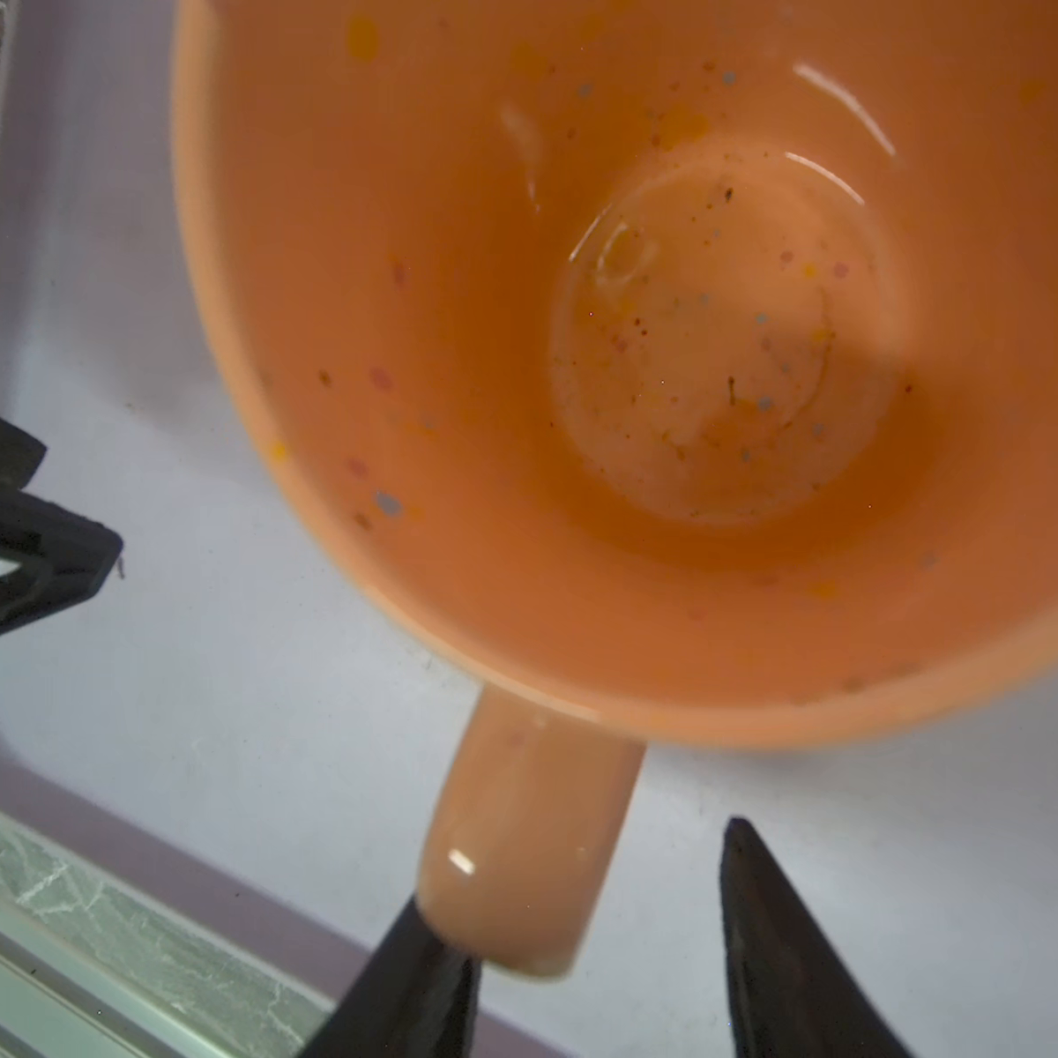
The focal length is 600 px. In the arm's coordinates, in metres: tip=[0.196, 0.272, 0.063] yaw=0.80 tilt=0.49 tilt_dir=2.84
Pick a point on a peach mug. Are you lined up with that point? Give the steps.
Peach mug: at (664, 367)
Going straight down, the gripper lands at: (592, 855)
Error right in the picture ≈ 0.007 m
Error up in the picture ≈ 0.079 m
Picture right, in the arm's axes = (cos(yaw), sin(yaw)) = (cos(0.80), sin(0.80)) = (0.697, 0.717)
Picture up, in the arm's axes = (-sin(yaw), cos(yaw)) = (-0.717, 0.697)
Move = error right * picture right + error up * picture up = 0.007 * (0.697, 0.717) + 0.079 * (-0.717, 0.697) = (-0.052, 0.060) m
Target = tip + move = (0.196, 0.272) + (-0.052, 0.060) = (0.144, 0.332) m
Length of the move = sqrt((-0.052)^2 + 0.060^2) = 0.079 m
Lined up (within 0.02 m)? 0.079 >= 0.02, so no
